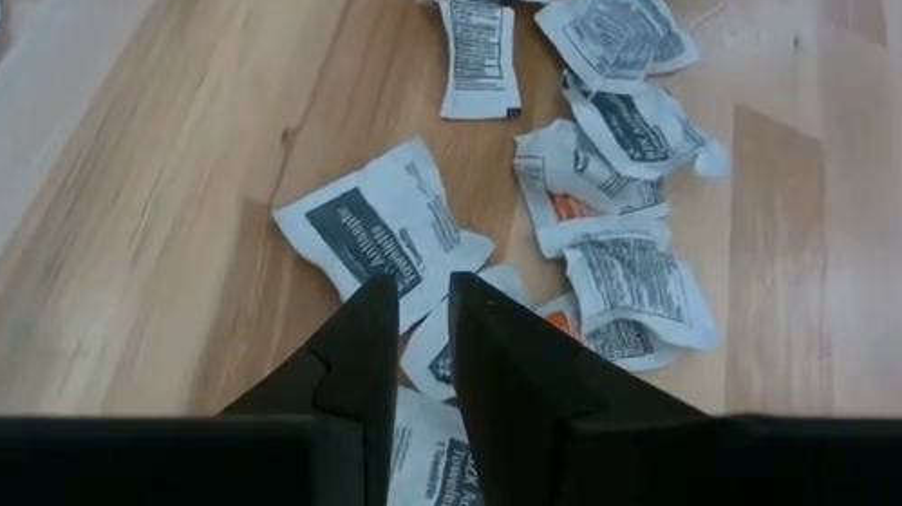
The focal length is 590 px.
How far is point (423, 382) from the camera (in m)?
0.163
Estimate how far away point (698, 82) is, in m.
0.241
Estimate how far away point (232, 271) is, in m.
0.164
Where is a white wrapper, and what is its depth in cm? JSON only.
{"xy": [371, 228], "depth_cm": 17.6}
